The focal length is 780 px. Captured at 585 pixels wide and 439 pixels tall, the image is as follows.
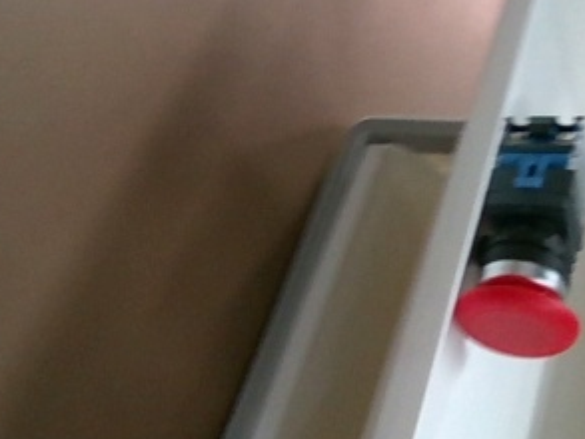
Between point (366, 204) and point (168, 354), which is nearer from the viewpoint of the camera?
point (168, 354)

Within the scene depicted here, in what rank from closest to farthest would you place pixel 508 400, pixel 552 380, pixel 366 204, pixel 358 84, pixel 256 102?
pixel 508 400, pixel 552 380, pixel 256 102, pixel 366 204, pixel 358 84

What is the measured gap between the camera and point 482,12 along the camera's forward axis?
67.5 cm

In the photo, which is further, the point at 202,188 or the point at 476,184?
the point at 202,188

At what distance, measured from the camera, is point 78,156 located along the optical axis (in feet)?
0.981

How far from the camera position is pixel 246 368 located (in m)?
0.414

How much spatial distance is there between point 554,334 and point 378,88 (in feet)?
0.896

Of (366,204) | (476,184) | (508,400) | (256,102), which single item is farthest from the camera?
(366,204)

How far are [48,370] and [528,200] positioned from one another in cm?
18.8

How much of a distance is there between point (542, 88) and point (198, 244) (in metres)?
0.172

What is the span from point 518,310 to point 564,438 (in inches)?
4.44

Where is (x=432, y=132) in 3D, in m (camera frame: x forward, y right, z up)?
(0.447, 0.082, 0.051)

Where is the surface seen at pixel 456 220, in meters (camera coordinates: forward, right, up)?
(0.267, 0.058, 0.000)

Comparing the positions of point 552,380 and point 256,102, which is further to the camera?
point 256,102

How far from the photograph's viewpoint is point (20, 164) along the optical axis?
278 millimetres

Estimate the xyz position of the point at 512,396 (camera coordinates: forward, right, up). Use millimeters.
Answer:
(327, 95, -76)

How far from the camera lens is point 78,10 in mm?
290

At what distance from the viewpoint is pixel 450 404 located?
293mm

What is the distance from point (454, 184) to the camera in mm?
275

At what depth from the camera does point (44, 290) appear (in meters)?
0.294

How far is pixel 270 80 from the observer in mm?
400

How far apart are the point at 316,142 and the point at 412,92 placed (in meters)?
0.140

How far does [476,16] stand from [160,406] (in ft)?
1.493
